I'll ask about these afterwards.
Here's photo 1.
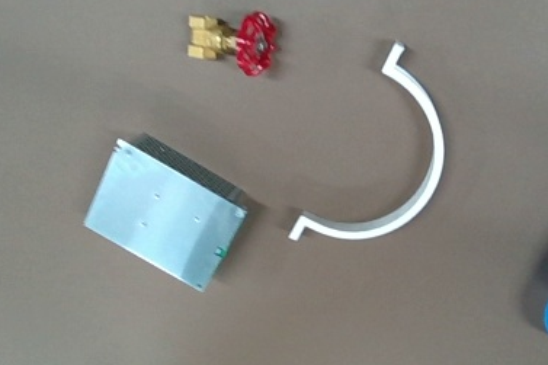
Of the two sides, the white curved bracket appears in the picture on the right.
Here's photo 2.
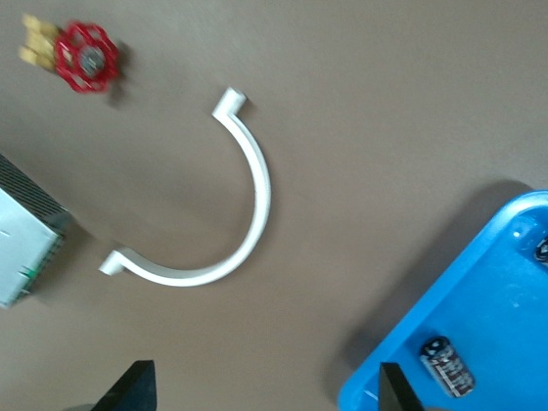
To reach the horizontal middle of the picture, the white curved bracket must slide right.
